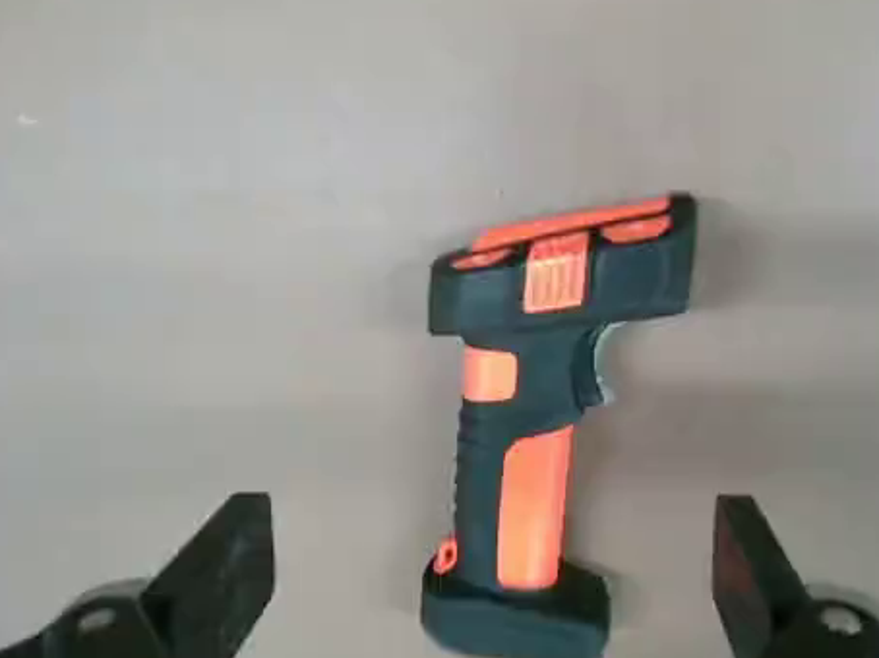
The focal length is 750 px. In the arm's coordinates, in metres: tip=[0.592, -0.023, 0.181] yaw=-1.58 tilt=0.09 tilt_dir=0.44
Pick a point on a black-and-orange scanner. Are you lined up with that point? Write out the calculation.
Black-and-orange scanner: pixel (531, 295)
Spot straight below the gripper: (534, 382)
Gap right in the picture ≈ 0.000 m
Gap up in the picture ≈ 0.034 m
Picture right, in the arm's axes = (cos(yaw), sin(yaw)) = (cos(-1.58), sin(-1.58)) = (-0.009, -1.000)
Picture up, in the arm's axes = (-sin(yaw), cos(yaw)) = (1.000, -0.009)
Move = gap right × picture right + gap up × picture up = 0.000 × (-0.009, -1.000) + 0.034 × (1.000, -0.009) = (0.034, 0.000) m
Target = tip + move = (0.592, -0.023) + (0.034, 0.000) = (0.626, -0.023) m
Length of the move = √(0.034² + 0.000²) = 0.034 m
Lined up (within 0.02 m)? 0.034 ≥ 0.02, so no
